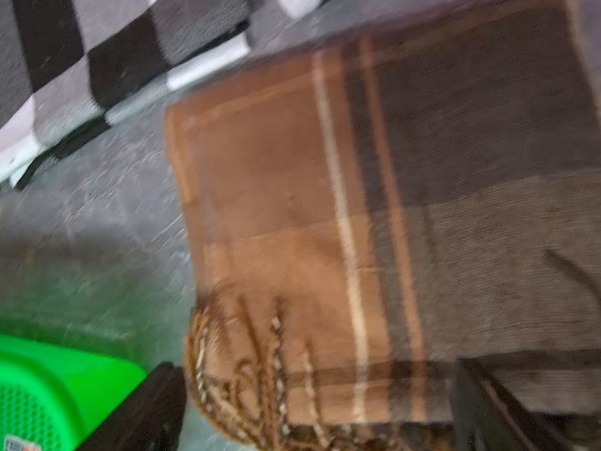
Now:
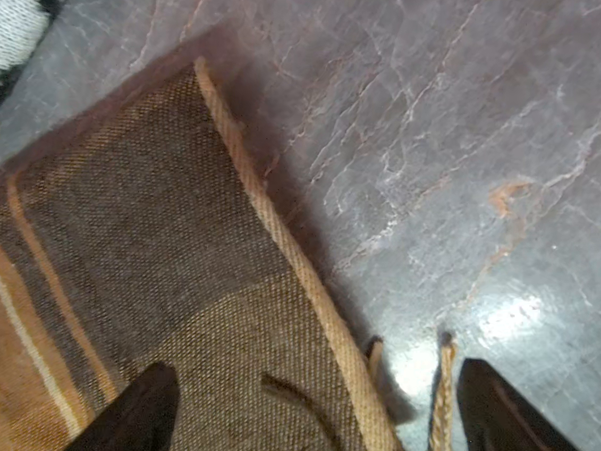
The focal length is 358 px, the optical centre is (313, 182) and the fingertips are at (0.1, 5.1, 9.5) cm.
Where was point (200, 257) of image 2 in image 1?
[522, 137]
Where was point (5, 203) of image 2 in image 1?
[357, 56]
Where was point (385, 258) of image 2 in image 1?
out of view
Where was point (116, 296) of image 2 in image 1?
[432, 150]
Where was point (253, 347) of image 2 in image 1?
[545, 225]
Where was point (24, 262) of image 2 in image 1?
[358, 105]
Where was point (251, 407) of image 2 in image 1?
[526, 275]
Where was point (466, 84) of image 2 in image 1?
out of view
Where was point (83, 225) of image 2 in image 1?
[423, 87]
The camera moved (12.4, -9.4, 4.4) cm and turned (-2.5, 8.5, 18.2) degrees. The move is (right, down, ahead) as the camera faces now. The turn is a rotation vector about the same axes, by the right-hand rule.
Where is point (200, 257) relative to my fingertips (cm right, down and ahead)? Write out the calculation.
In image 1: (522, 137)
Lens distortion: small
Corrected for the turn = (522, 137) rotated by (2.5, -8.5, -18.2) degrees = (434, 73)
Shift in x = 434 − 200 = 234 px
Pixels from centre = 434 − 313 = 121 px
Depth = (focal length × move right − pixels from centre × move ahead) / shift = (358 × 12.4 − 121 × 4.4) / 234 = (4439.2 − 532.4) / 234 = 3906.8 / 234 = 16.7 cm
Right of the camera ≈ -5.3 cm
Down from the camera ≈ 3.3 cm
Offset = (right, down, depth) − fingertips = (-5.3, 3.3, 16.7) − (0.1, 5.1, 9.5) = (-5.4, -1.8, 7.2) cm
Is that point where the fingertips would close? no
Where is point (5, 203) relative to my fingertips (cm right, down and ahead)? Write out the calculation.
In image 1: (357, 56)
Lens distortion: small
Corrected for the turn = (357, 56) rotated by (2.5, -8.5, -18.2) degrees = (260, 39)
Shift in x = 260 − 5 = 255 px
Pixels from centre = 260 − 313 = -53 px
Depth = (focal length × move right − pixels from centre × move ahead) / shift = (358 × 12.4 − (-53) × 4.4) / 255 = (4439.2 − (-233.2)) / 255 = 4672.4 / 255 = 18.3 cm
Right of the camera = (x − centre x) × depth / focal length = (5 − 313) × 18.3 / 358 = -15.7 cm
Down from the camera = (y − centre y) × depth / focal length = (203 − 182) × 18.3 / 358 = 1.1 cm
Offset = (right, down, depth) − fingertips = (-15.7, 1.1, 18.3) − (0.1, 5.1, 9.5) = (-15.8, -4.0, 8.8) cm
Is that point where the fingertips would close? no
